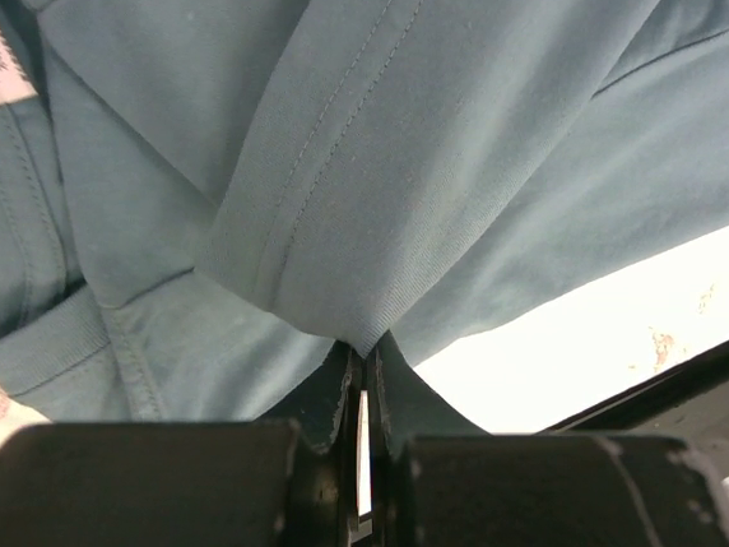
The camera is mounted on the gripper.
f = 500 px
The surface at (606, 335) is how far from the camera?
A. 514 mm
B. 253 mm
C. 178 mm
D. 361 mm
B
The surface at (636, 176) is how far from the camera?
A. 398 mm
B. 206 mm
B
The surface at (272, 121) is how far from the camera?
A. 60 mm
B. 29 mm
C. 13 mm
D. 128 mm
D
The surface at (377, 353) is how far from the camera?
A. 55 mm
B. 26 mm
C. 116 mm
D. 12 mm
C
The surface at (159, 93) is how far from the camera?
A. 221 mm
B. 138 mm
B
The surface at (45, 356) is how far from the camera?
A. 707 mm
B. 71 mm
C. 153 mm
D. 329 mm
C
